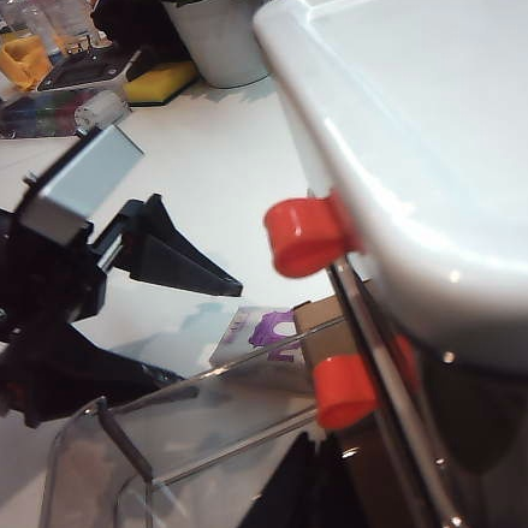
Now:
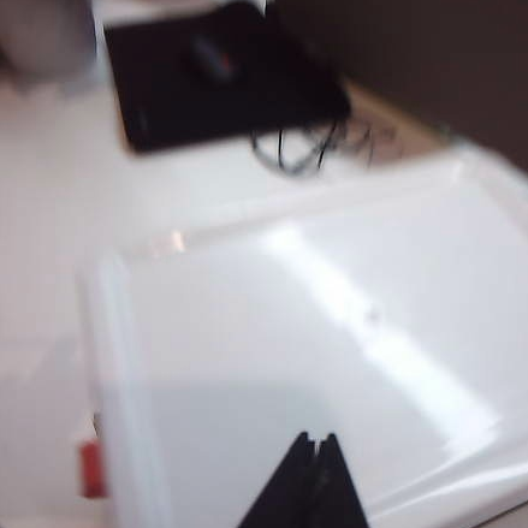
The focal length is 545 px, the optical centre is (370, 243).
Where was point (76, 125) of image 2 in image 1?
[261, 120]
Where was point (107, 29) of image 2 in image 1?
hidden
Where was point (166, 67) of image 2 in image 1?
hidden
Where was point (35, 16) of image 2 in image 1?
[223, 27]
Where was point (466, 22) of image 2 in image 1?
out of view
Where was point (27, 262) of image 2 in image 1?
[223, 230]
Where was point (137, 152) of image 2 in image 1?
hidden
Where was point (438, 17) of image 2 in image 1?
out of view
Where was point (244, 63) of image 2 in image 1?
hidden
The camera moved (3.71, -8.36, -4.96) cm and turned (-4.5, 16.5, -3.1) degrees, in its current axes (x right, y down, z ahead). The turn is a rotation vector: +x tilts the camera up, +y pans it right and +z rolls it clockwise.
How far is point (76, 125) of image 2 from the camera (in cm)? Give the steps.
Same point in image 1: (261, 120)
Lens distortion: small
Without the rotation = (261, 120) rotated by (4.5, -16.5, 3.1) degrees = (87, 47)
Shift in y = 47 - 125 = -78 px
Pixels from centre = 47 - 243 = -196 px
Depth = (focal length * move down - pixels from centre * move ahead) / shift = (545 * (-8.36) - (-196) * (-4.96)) / (-78) = (-4556.2 - 972.16) / (-78) = -5528.36 / (-78) = 70.9 cm
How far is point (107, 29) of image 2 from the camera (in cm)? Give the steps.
Same point in image 1: hidden, so can't triangulate
Estimated depth ≈ 85.8 cm
